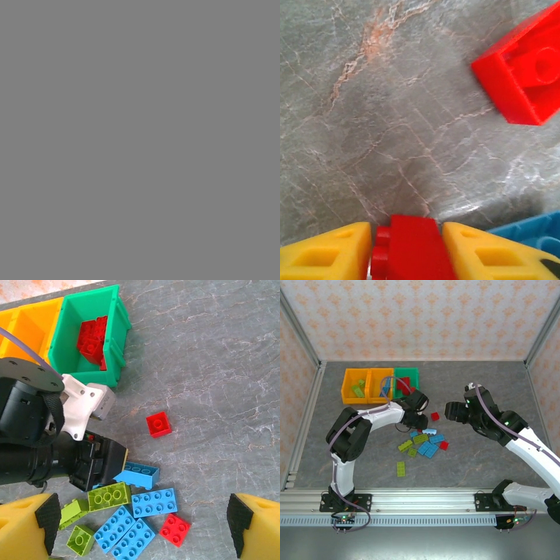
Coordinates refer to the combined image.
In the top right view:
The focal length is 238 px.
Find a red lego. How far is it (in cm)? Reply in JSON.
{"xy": [411, 262], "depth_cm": 7.5}
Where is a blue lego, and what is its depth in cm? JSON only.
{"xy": [551, 241], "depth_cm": 10.0}
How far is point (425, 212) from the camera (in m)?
0.11
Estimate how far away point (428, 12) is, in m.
0.10
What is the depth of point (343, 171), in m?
0.10
